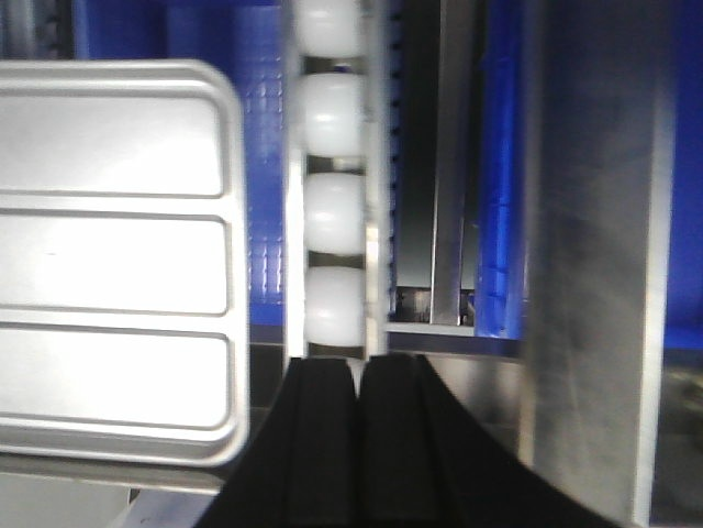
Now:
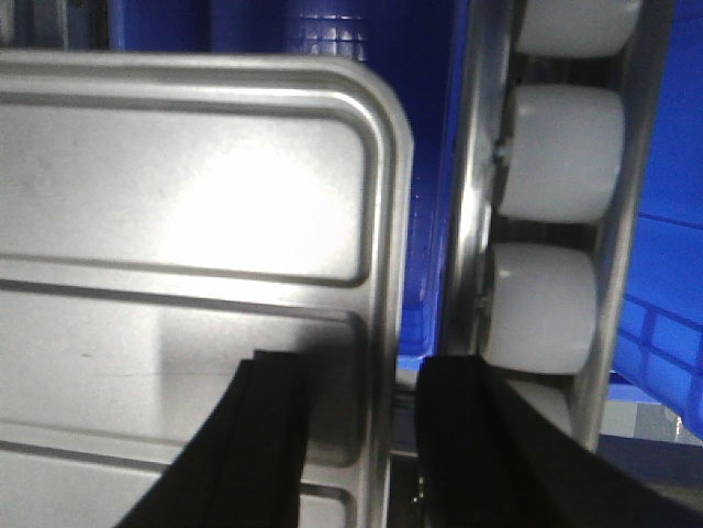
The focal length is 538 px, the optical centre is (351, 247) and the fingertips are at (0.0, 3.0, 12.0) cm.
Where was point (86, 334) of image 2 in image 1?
[51, 240]
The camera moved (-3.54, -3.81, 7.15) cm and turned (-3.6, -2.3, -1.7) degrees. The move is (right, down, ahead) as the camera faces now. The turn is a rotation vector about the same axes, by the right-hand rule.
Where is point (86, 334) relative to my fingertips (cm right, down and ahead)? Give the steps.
Match in image 1: (51, 240)
Lens distortion: small
Without the rotation = (51, 240) rotated by (3.6, 2.3, 1.7) degrees = (79, 198)
Parallax in y = 198 − 334 = -136 px
Pixels from centre = 198 − 247 = -49 px
Depth = (focal length × move down − pixels from centre × move ahead) / parallax = (538 × (-3.81) − (-49) × 7.15) / (-136) = (-2049.78 − (-350.35)) / (-136) = -1699.43 / (-136) = 12.5 cm
Right of the camera = (x − centre x) × depth / focal length = (86 − 351) × 12.5 / 538 = -6.2 cm
Down from the camera = (y − centre y) × depth / focal length = (334 − 247) × 12.5 / 538 = 2.0 cm
From the fingertips = (right, down, depth) − fingertips = (-6.2, 2.0, 12.5) − (0.0, 3.0, 12.0) = (-6.2, -1.0, 0.5) cm
Between the fingers? no
